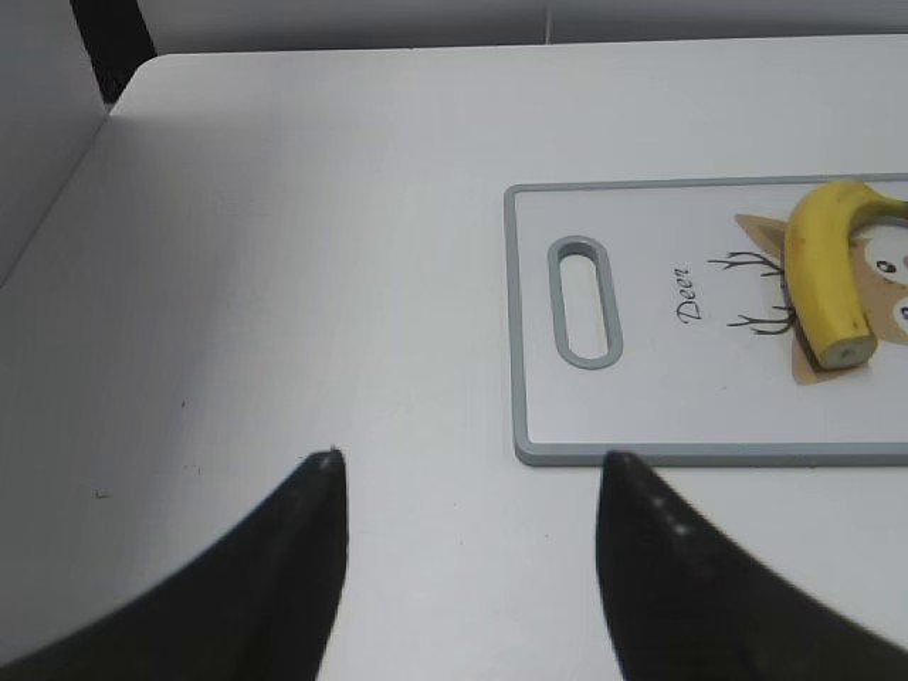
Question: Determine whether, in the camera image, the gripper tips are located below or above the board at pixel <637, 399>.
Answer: below

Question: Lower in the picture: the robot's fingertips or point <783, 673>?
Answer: point <783, 673>

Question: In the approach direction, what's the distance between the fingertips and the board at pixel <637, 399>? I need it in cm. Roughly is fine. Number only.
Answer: 26

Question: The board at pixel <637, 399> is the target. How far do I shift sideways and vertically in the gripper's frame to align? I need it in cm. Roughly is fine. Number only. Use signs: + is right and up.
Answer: (10, -11)

